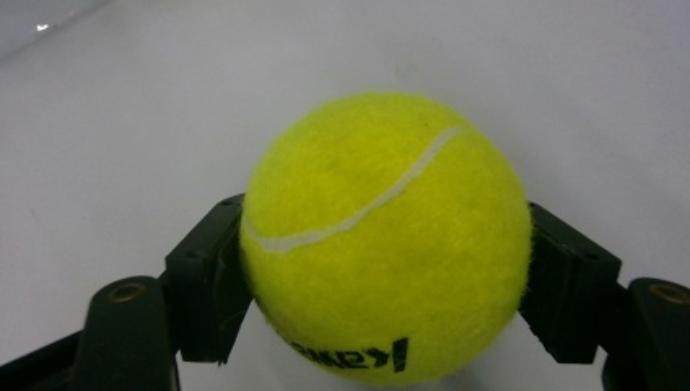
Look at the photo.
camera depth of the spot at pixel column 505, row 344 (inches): 5
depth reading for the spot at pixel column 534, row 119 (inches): 6
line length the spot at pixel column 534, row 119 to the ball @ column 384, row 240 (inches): 4
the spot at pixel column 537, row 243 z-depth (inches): 3
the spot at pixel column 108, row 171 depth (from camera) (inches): 6
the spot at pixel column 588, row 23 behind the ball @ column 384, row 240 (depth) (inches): 3
